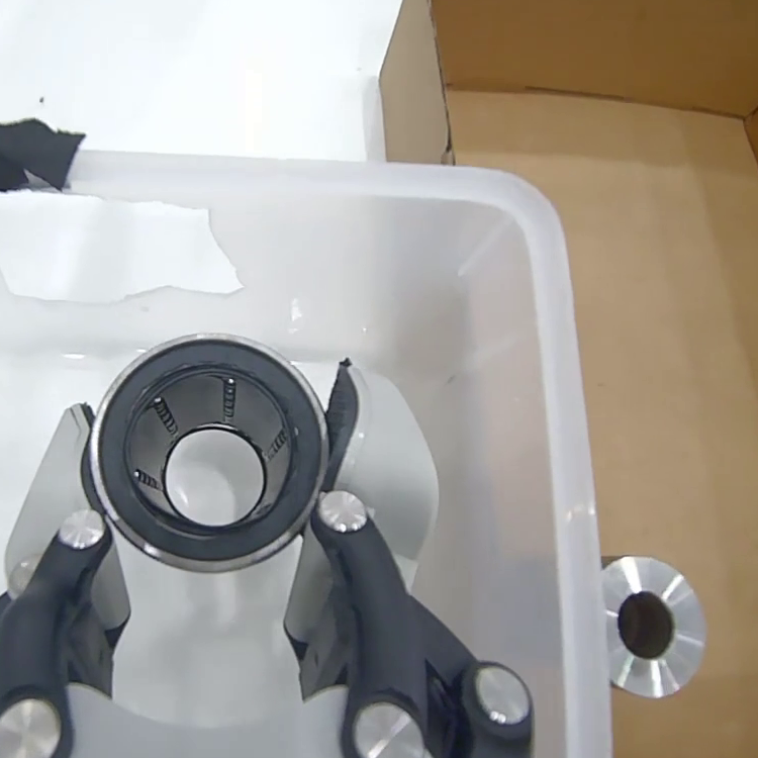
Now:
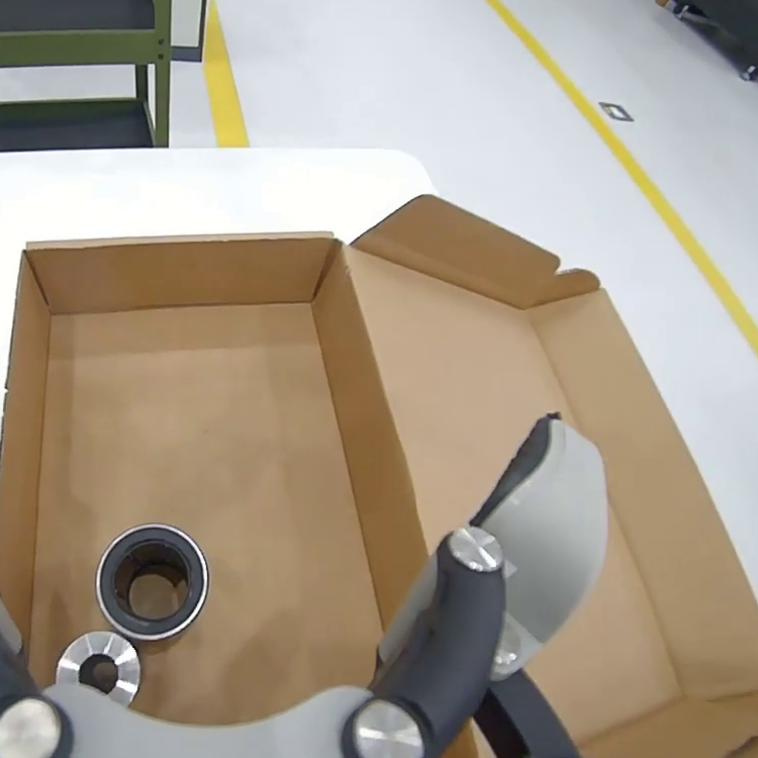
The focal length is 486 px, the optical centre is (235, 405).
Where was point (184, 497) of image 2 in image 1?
[616, 371]
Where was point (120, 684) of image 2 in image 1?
[681, 639]
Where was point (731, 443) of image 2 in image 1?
out of view
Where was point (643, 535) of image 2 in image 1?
out of view
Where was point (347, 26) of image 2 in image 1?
out of view
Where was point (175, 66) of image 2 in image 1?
out of view
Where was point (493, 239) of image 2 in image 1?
out of view
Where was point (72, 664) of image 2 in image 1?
[605, 607]
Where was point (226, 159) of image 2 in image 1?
out of view
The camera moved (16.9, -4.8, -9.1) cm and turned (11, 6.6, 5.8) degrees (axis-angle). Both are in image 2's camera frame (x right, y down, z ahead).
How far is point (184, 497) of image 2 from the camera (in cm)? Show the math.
In image 1: (616, 371)
Lens distortion: too large to triangulate
Depth: about 30.5 cm
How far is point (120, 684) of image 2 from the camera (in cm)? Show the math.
In image 1: (681, 639)
Lens distortion: too large to triangulate
Depth: about 21.4 cm
